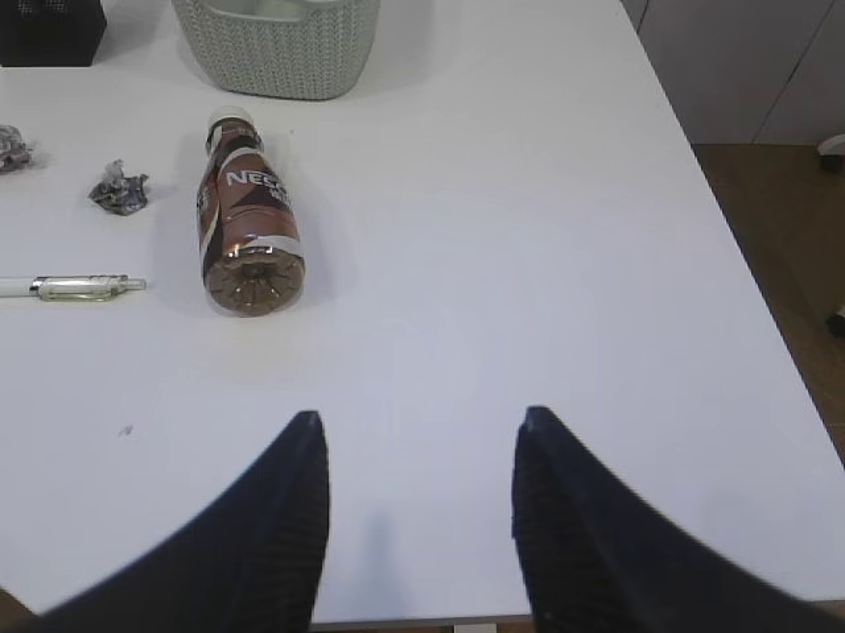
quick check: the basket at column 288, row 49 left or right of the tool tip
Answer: left
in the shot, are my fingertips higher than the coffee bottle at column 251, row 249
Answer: no
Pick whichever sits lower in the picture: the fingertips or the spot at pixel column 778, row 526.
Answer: the spot at pixel column 778, row 526
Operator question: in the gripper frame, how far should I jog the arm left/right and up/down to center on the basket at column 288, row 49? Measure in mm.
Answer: left: 89, up: 37
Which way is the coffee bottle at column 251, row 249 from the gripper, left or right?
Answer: left
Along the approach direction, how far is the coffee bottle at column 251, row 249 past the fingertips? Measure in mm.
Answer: 238
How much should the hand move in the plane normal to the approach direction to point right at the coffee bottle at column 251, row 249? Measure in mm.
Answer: left: 88, down: 54
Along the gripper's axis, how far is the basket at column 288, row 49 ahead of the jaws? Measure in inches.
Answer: 16.5
